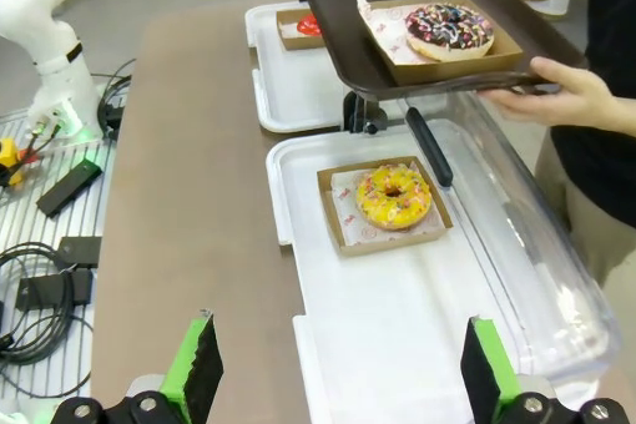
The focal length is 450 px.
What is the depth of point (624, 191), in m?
0.59
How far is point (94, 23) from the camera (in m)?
2.93
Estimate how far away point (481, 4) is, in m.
0.57
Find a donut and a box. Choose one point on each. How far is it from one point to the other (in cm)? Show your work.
Donut: at (393, 195), depth ≈ 57.0 cm
Box: at (323, 176), depth ≈ 59.6 cm
Offset across the image ≈ 9.2 cm
Depth offset = 59.6 − 57.0 = 2.6 cm
Total distance = √(offset across the image² + depth offset²) = √(9.2² + 2.6²) = 9.6 cm
